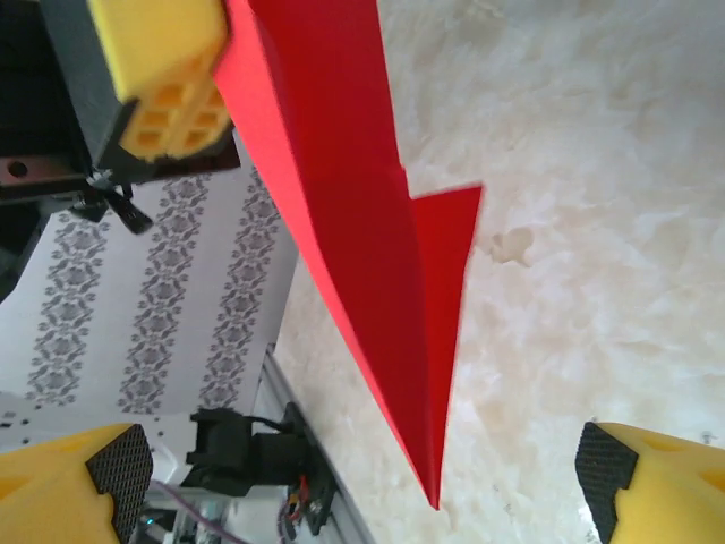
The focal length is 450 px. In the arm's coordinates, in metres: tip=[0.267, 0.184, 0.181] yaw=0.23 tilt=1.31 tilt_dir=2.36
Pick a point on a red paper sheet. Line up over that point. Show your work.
Red paper sheet: at (300, 76)
Spot straight below the gripper: right of the image
Error right in the image ≈ 0.014 m, after correcting for the viewing angle (in raw pixels, the point is left of the landing spot)
Error up in the image ≈ 0.087 m
Image right, in the arm's axes = (cos(yaw), sin(yaw)) = (cos(0.23), sin(0.23)) = (0.974, 0.228)
Image up, in the arm's axes = (-sin(yaw), cos(yaw)) = (-0.228, 0.974)
Move = error right · image right + error up · image up = 0.014 · (0.974, 0.228) + 0.087 · (-0.228, 0.974) = (-0.006, 0.088) m
New position = tip + move = (0.267, 0.184) + (-0.006, 0.088) = (0.261, 0.272) m
Distance to move = √((-0.006)² + 0.088²) = 0.088 m
Lined up to begin with (within 0.02 m)? 0.088 ≥ 0.02, so no
